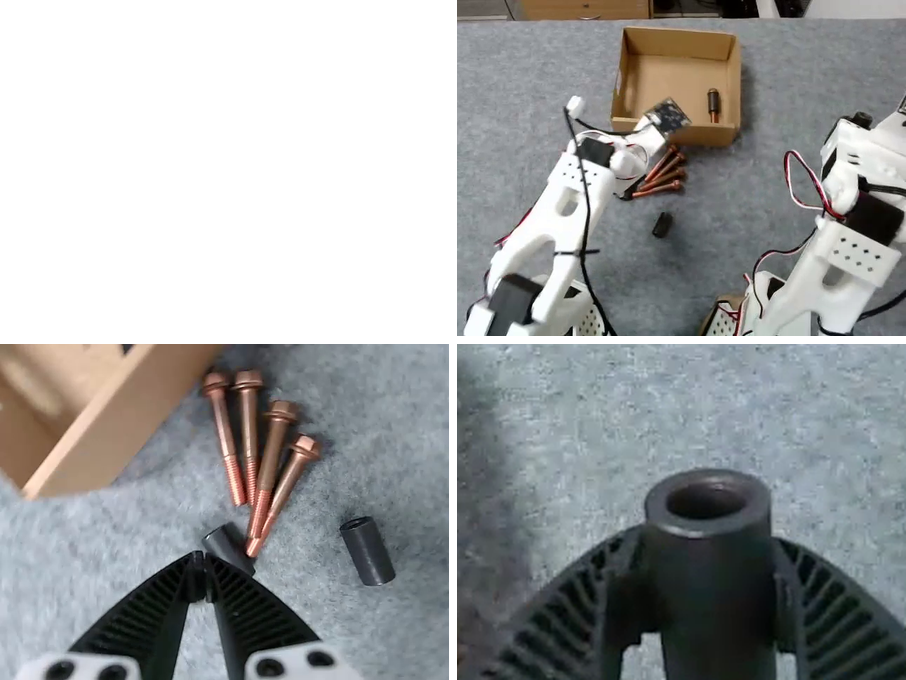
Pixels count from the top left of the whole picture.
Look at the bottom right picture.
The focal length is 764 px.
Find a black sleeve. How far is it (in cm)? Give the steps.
Position in the image: (711, 633)
Opposite edges: (656, 597), (776, 588)
Apparent size = sqrt((776 - 656)^2 + (597 - 588)^2) = 120 px
Physical size: about 2.0 cm
Distance from the camera = focal length * physical size / apparent size = 764 * 2.0 / 120 = 12.7 cm
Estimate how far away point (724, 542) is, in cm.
11.8
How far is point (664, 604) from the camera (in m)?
0.125
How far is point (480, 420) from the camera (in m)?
0.373
